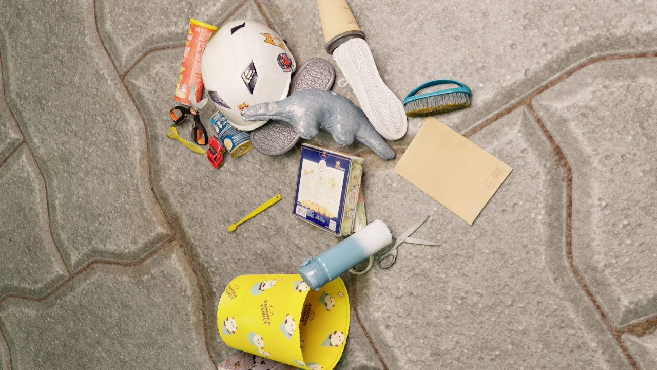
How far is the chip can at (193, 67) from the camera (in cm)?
124.1
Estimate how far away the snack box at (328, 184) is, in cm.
110.3
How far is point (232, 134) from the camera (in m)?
1.177
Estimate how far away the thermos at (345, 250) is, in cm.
103.6
